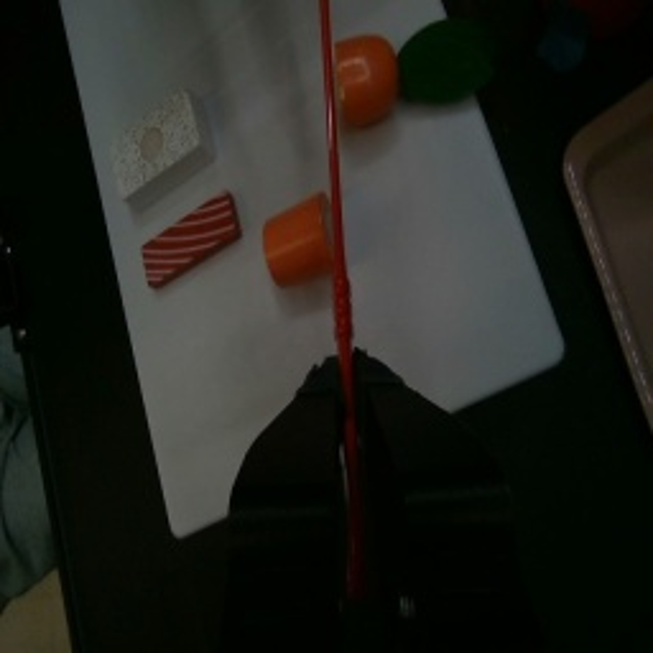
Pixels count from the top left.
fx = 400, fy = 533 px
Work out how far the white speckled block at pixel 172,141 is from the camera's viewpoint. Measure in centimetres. Estimated at 27.8 centimetres.
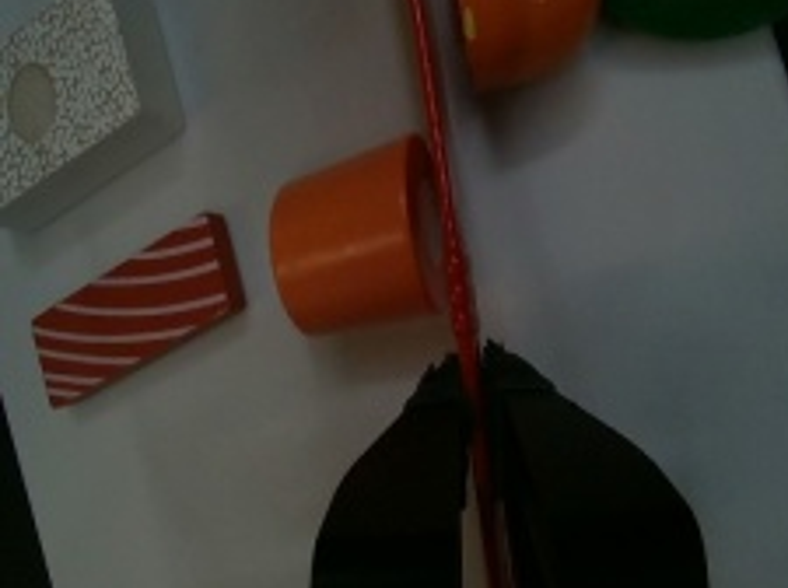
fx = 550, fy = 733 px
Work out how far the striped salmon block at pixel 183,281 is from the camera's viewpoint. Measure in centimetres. Estimated at 17.1 centimetres.
